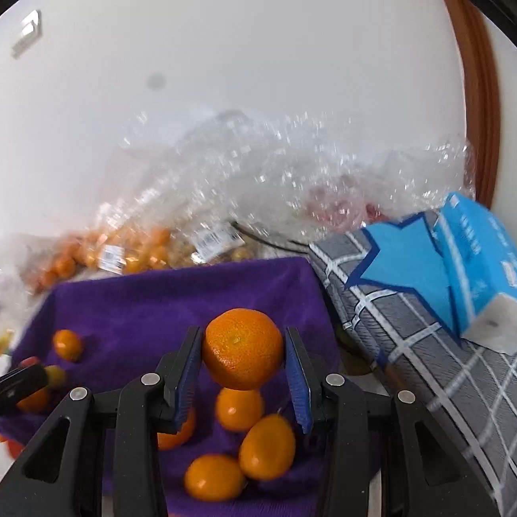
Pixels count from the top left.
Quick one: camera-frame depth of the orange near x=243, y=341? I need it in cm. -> The depth is 10.3cm.
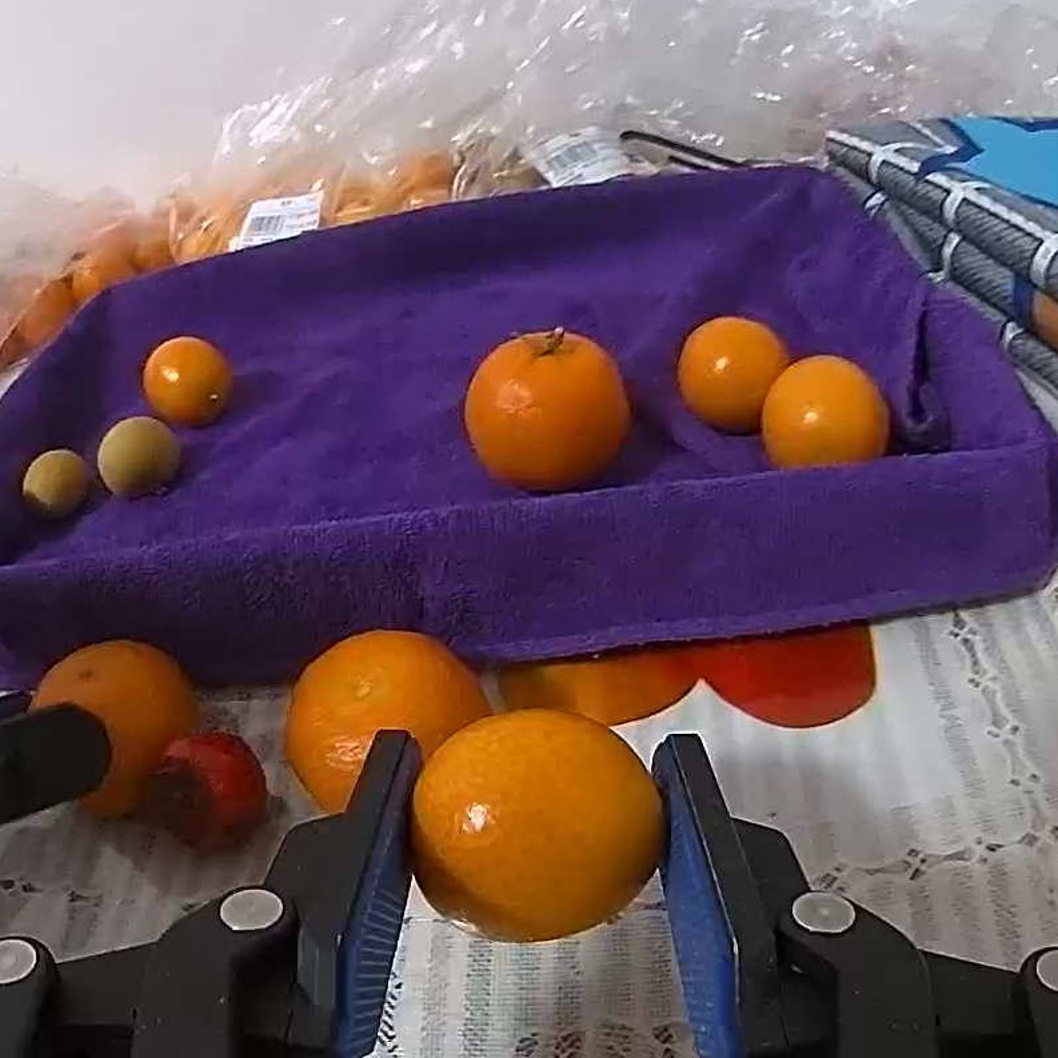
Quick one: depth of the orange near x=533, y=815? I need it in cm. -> The depth is 9.5cm.
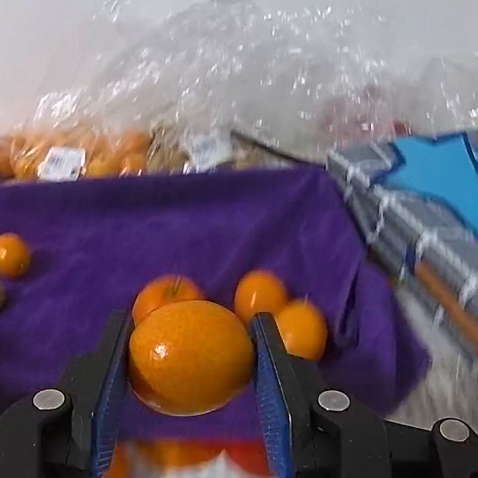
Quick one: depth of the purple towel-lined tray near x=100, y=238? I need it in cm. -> The depth is 33.1cm.
